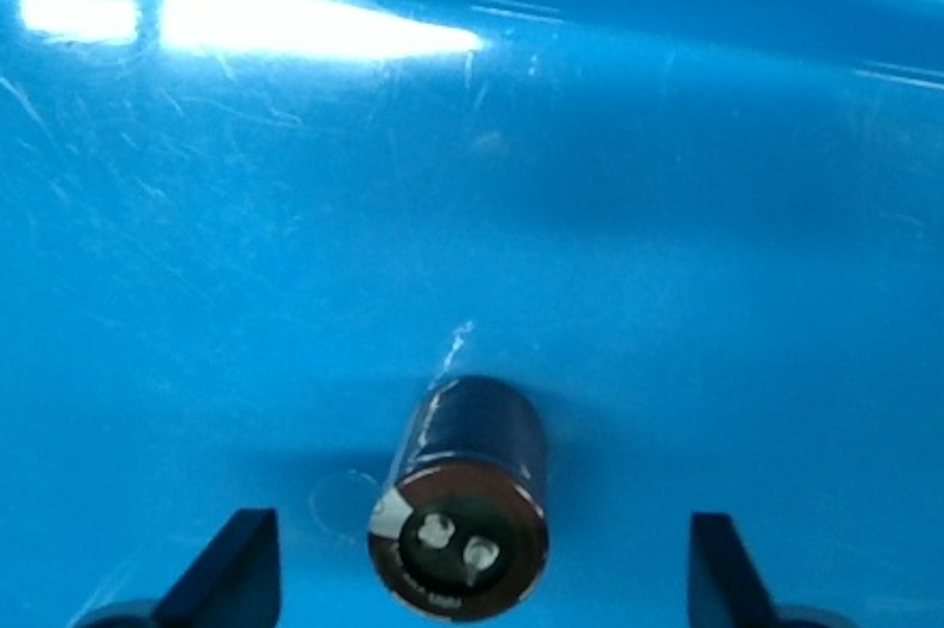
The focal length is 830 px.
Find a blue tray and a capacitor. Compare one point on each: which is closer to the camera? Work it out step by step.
Blue tray: at (872, 292), depth ≈ 17.2 cm
Capacitor: at (464, 496), depth ≈ 13.8 cm
Compare the depths: 13.8 < 17.2
Answer: capacitor
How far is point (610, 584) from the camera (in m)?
0.186
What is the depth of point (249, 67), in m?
0.162
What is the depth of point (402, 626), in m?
0.188
